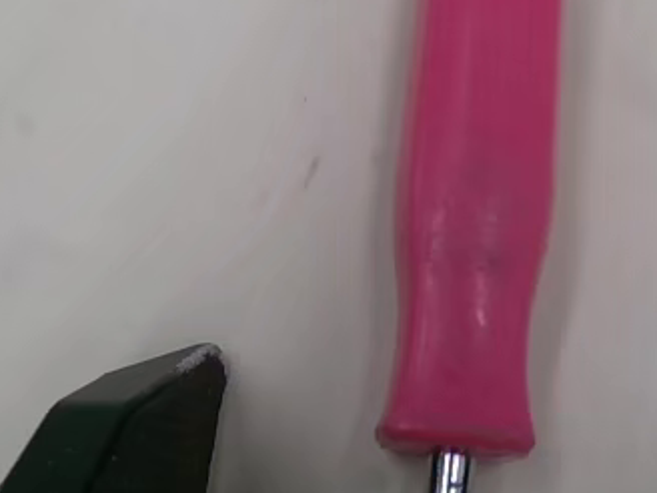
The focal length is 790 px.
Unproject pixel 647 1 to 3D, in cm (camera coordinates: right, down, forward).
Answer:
(5.0, -3.8, 12.0)

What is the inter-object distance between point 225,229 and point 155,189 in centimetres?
1.2

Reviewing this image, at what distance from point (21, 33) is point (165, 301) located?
0.05 meters

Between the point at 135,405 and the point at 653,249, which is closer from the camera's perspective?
the point at 135,405

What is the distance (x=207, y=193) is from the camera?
0.366 ft

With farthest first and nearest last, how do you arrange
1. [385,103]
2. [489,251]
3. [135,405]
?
[385,103] → [489,251] → [135,405]

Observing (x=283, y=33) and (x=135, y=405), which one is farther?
(x=283, y=33)

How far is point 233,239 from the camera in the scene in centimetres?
10.8

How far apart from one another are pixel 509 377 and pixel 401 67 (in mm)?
51

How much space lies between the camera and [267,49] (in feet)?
0.40

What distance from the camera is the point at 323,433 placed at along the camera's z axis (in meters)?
0.10

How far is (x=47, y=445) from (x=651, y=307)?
7.5 cm

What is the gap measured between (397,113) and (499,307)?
0.04m

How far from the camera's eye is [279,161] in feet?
0.37

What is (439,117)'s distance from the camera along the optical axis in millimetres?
101

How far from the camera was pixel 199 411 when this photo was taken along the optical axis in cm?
9.1

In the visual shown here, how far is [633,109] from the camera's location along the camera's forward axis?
0.11m

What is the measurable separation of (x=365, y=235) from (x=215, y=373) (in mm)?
27

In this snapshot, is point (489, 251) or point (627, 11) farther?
point (627, 11)

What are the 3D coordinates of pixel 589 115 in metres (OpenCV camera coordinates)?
(0.038, -0.019, 0.113)

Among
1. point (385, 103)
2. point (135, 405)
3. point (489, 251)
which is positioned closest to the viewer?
point (135, 405)

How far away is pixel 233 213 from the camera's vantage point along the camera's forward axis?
110mm

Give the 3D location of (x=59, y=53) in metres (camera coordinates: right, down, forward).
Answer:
(-0.039, -0.028, 0.123)
